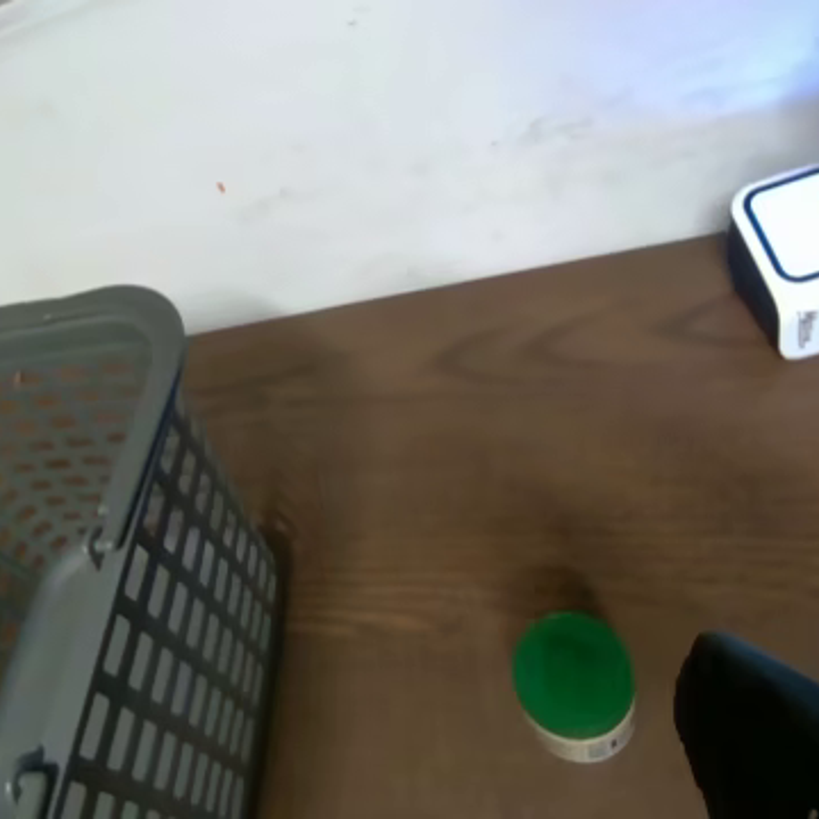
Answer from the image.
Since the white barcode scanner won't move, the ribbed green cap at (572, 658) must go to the right in the image to meet it.
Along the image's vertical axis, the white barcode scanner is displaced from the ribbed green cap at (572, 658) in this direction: up.
